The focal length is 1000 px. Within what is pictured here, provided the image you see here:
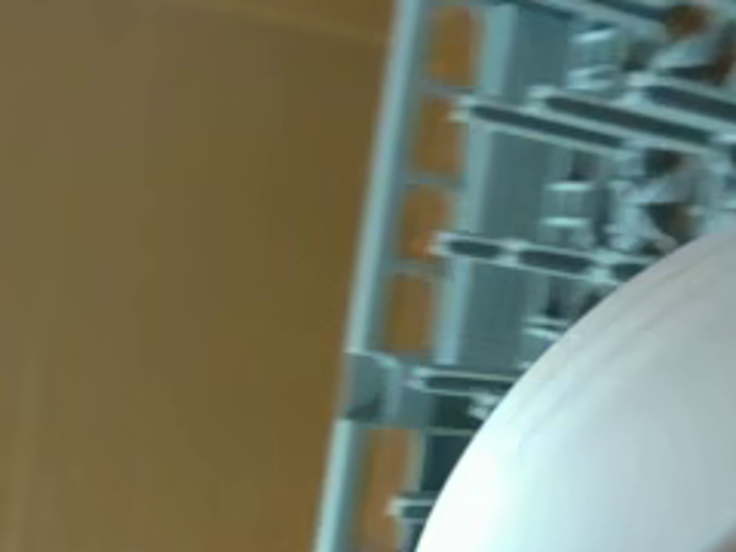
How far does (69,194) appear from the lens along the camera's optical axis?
1.878ft

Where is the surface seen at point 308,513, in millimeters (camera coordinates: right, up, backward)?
(-40, -157, -650)

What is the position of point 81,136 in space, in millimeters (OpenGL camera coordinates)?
(-162, 78, -572)

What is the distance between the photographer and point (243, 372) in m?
0.623

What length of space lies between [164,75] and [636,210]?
0.303 meters

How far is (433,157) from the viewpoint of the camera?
445 millimetres

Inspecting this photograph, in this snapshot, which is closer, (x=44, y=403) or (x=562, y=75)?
(x=562, y=75)

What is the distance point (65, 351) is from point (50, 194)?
90 mm

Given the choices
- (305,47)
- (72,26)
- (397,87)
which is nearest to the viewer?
(397,87)

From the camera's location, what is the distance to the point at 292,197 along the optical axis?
0.621 m

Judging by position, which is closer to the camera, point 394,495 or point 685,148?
point 685,148

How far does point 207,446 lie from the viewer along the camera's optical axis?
619 mm

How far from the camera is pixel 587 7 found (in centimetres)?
40.1

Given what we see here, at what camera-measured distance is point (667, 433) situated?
0.072m

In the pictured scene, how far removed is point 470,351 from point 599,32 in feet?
0.501

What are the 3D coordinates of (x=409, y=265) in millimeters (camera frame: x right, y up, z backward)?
(18, 4, -443)

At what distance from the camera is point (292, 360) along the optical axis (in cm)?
63.3

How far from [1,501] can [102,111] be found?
0.766 ft

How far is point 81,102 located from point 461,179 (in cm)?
24.3

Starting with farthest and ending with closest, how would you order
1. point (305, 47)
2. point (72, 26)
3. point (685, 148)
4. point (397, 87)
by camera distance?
point (305, 47) → point (72, 26) → point (397, 87) → point (685, 148)

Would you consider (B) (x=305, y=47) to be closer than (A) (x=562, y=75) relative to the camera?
No

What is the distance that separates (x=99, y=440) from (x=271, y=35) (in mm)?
262

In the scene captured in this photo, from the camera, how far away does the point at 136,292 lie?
0.592 metres
